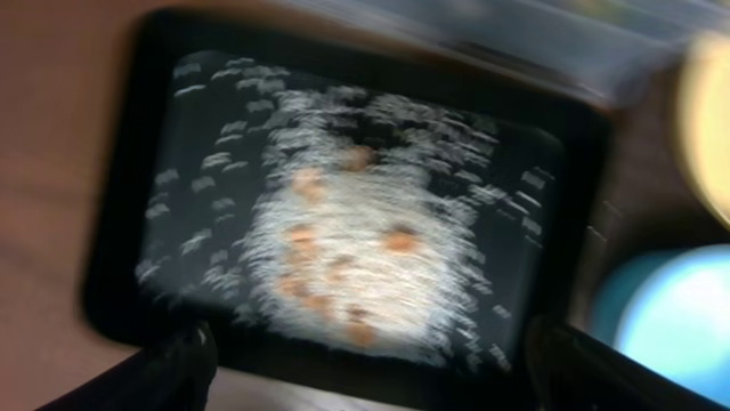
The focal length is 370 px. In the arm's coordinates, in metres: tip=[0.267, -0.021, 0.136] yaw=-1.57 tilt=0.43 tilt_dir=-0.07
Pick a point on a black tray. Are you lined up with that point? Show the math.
Black tray: pixel (132, 314)
Where the gripper would land: (358, 252)
Offset right in the picture ≈ -0.141 m
Offset up in the picture ≈ -0.040 m
Picture right, in the arm's axes = (cos(yaw), sin(yaw)) = (cos(-1.57), sin(-1.57)) = (0.001, -1.000)
Picture up, in the arm's axes = (-sin(yaw), cos(yaw)) = (1.000, 0.001)
Move = offset right × picture right + offset up × picture up = -0.141 × (0.001, -1.000) + (-0.040) × (1.000, 0.001) = (-0.040, 0.141) m
Target = tip + move = (0.267, -0.021) + (-0.040, 0.141) = (0.227, 0.120) m
Length of the move = √((-0.040)² + 0.141²) = 0.147 m
Lined up (within 0.02 m)? 0.147 ≥ 0.02, so no
